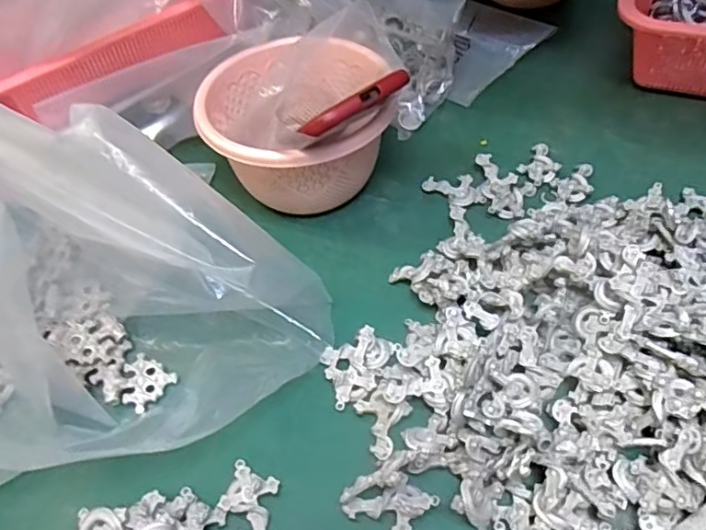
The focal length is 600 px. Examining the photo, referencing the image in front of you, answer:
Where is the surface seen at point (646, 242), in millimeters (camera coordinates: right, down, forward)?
(198, -15, 406)

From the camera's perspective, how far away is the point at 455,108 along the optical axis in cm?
56.0

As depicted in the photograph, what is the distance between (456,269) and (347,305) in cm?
8.0

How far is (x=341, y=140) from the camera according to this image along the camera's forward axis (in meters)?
0.407

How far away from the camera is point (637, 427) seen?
34.5 centimetres

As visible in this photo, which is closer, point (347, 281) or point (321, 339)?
point (321, 339)

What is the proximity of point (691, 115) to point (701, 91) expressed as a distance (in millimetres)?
27

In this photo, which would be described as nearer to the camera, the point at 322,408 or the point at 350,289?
the point at 322,408

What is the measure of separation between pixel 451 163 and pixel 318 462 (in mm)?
274

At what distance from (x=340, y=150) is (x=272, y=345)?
140 mm

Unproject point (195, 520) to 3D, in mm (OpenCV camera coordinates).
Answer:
(-87, 141, 332)

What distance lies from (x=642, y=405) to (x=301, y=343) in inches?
8.23

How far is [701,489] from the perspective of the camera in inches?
12.35

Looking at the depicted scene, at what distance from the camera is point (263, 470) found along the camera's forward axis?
1.162ft

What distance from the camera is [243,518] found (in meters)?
0.338

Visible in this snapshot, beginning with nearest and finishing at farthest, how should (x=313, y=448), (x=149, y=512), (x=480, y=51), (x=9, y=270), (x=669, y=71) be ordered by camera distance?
1. (x=149, y=512)
2. (x=313, y=448)
3. (x=9, y=270)
4. (x=669, y=71)
5. (x=480, y=51)

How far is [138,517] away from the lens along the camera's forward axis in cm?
31.4

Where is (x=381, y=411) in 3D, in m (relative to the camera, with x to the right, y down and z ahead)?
(0.017, 0.089, 0.366)

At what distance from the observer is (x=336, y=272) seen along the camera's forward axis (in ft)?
1.473

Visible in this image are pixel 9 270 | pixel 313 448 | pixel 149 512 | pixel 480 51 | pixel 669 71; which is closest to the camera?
pixel 149 512

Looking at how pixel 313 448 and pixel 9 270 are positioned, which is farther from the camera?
pixel 9 270

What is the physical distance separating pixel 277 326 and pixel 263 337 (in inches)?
0.63

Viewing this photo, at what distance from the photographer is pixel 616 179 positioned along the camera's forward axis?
486mm
